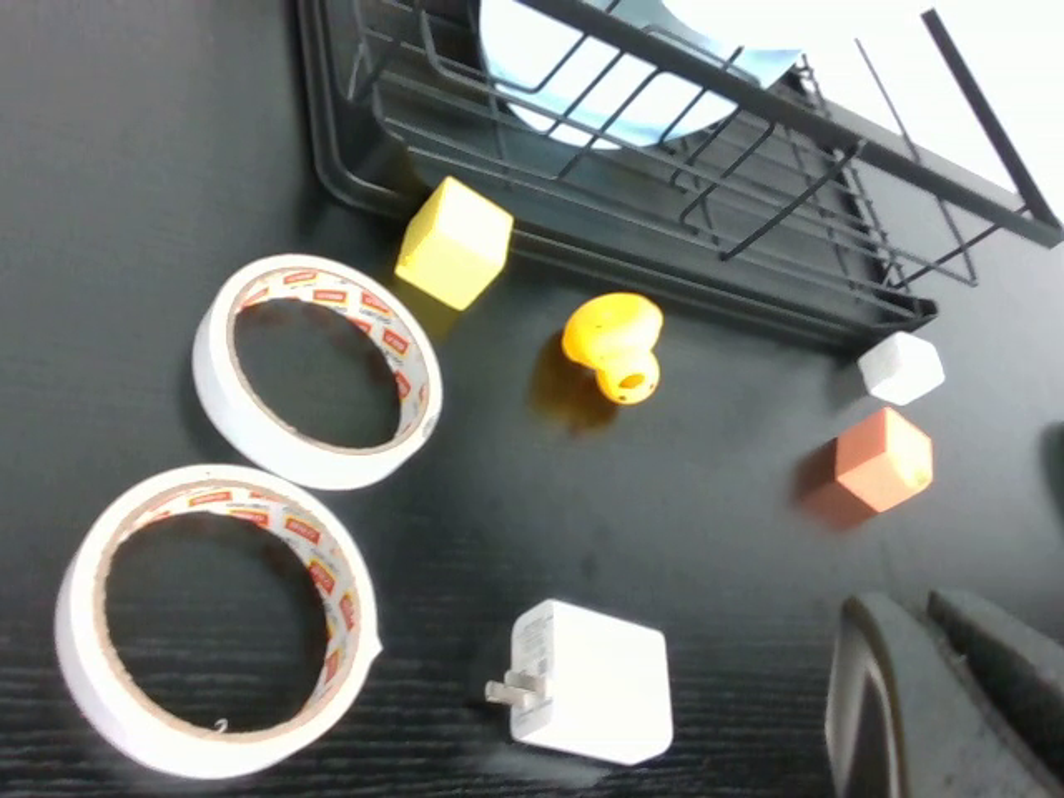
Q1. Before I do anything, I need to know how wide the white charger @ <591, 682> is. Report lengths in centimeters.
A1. Approximately 6 centimeters

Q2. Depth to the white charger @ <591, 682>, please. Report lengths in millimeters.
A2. Approximately 362 millimeters

